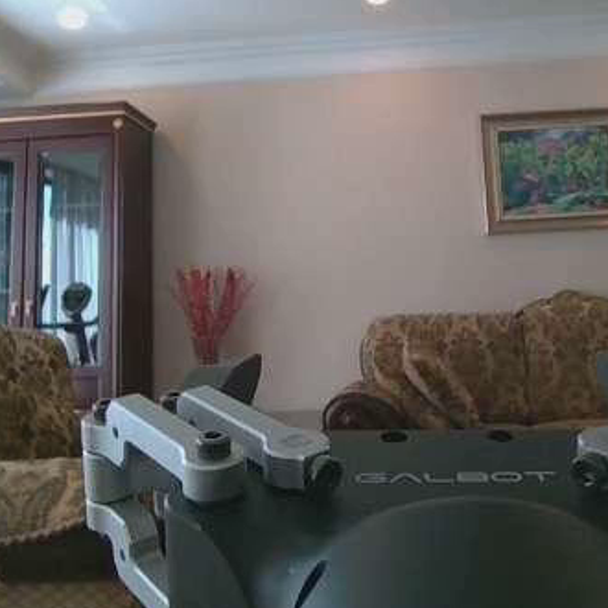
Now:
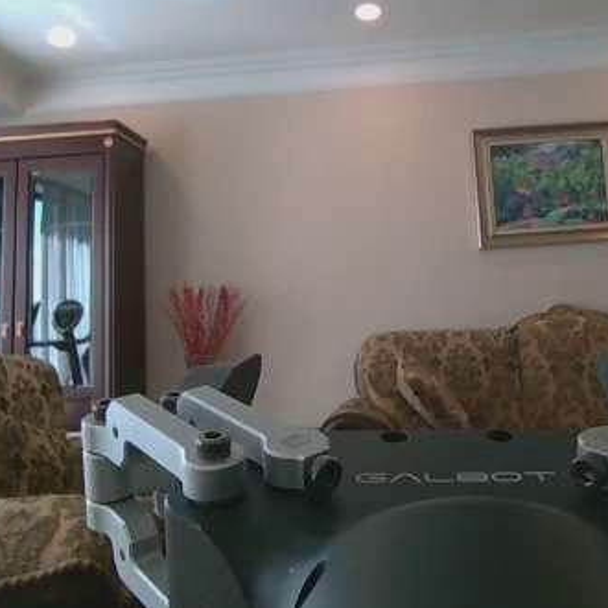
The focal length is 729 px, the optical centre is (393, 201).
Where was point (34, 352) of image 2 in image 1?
[42, 331]
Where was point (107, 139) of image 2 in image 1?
[117, 120]
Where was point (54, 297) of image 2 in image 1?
[63, 279]
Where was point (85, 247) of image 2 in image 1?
[94, 230]
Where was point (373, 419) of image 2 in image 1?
[378, 400]
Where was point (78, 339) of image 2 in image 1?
[86, 322]
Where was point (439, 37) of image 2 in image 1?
[448, 23]
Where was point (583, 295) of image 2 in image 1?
[589, 281]
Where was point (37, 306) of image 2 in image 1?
[46, 288]
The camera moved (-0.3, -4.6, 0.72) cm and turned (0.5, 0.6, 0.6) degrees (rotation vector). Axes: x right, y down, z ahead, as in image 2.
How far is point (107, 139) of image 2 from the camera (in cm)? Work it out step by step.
Match in image 1: (117, 120)
Lens distortion: small
Corrected for the turn = (117, 120) rotated by (-0.5, -0.6, -0.6) degrees = (108, 129)
Shift in y = 129 - 139 = -10 px
Pixels from centre = 129 - 201 = -72 px
Depth = (focal length * move down - pixels from centre * move ahead) / shift = (729 * (-4.6) - (-72) * 0.72) / (-10) = (-3353.4 - (-51.84)) / (-10) = -3301.56 / (-10) = 330.2 cm
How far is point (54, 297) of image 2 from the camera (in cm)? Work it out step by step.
Match in image 1: (63, 279)
Lens distortion: small
Corrected for the turn = (63, 279) rotated by (-0.5, -0.6, -0.6) degrees = (54, 289)
Shift in y = 289 - 297 = -8 px, too small to triangulate
Depth ~ 332.4 cm
